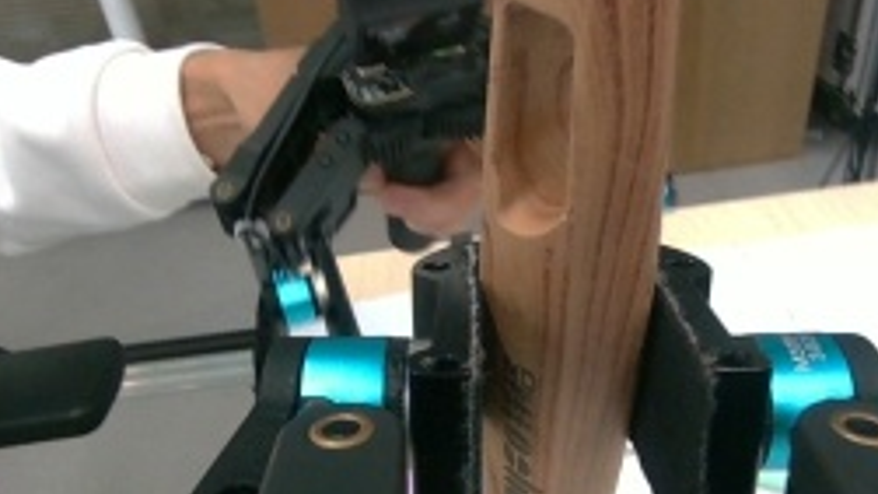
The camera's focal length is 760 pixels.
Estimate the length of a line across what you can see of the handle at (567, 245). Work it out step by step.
Real span ≈ 2.0 cm
Edge pixels: (485, 240), (656, 251)
Span in the image = √((656 - 485)² + (251 - 240)²) = 171 px
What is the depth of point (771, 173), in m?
2.03
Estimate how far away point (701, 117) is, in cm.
196.8
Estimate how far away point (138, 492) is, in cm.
128.5
